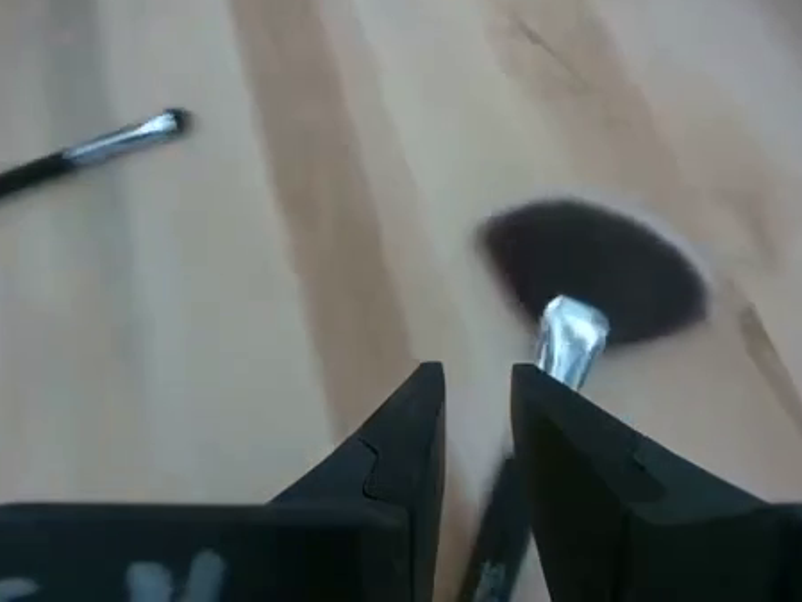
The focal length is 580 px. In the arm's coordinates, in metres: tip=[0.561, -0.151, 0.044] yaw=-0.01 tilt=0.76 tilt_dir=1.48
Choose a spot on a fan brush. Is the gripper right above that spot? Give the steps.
Fan brush: pixel (574, 338)
Where the gripper would land: (445, 425)
Gap right in the picture ~ 0.037 m
Gap up in the picture ~ 0.024 m
Picture right, in the arm's axes = (cos(yaw), sin(yaw)) = (cos(-0.01), sin(-0.01)) = (1.000, -0.010)
Picture up, in the arm's axes = (-sin(yaw), cos(yaw)) = (0.010, 1.000)
Move = gap right * picture right + gap up * picture up = 0.037 * (1.000, -0.010) + 0.024 * (0.010, 1.000) = (0.037, 0.024) m
Goal = tip + move = (0.561, -0.151) + (0.037, 0.024) = (0.598, -0.127) m
Length of the move = sqrt(0.037**2 + 0.024**2) = 0.044 m
Lined up (within 0.02 m)? 0.044 >= 0.02, so no
